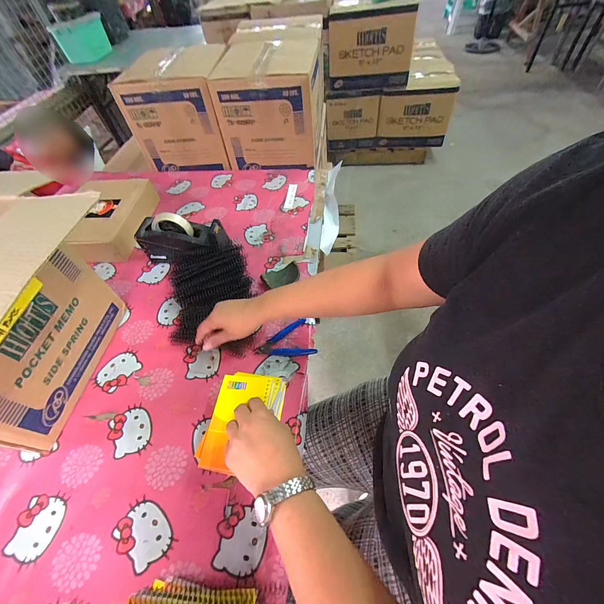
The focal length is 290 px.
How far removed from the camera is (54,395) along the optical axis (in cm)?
50.1

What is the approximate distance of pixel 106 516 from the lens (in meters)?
0.443

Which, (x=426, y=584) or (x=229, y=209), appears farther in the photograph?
(x=229, y=209)

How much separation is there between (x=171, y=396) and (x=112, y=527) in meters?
0.198

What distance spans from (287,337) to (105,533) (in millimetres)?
412

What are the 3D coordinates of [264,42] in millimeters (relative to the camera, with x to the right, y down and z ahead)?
(-116, -807, 905)

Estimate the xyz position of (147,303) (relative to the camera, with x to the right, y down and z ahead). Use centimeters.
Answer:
(-35.9, 0.4, 67.4)

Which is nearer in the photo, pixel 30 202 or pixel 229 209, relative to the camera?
pixel 30 202

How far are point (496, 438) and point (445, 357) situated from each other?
2.92 inches

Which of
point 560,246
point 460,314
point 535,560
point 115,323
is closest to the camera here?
point 535,560

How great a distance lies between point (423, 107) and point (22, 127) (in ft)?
6.824

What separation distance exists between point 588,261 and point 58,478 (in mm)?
722

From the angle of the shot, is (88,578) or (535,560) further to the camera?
(88,578)

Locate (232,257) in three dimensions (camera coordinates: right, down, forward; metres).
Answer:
(-0.160, -0.102, 0.673)

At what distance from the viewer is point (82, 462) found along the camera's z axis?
490mm

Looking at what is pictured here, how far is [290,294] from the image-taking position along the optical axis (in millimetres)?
469

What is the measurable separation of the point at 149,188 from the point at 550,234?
0.943 m

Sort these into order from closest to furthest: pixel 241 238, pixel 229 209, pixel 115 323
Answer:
pixel 115 323
pixel 241 238
pixel 229 209

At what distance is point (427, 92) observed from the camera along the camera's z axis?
1.784 metres

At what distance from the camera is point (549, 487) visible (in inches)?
6.65

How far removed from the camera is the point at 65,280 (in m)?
0.513

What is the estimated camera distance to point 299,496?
305 mm

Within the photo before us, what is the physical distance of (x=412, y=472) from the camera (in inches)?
9.92
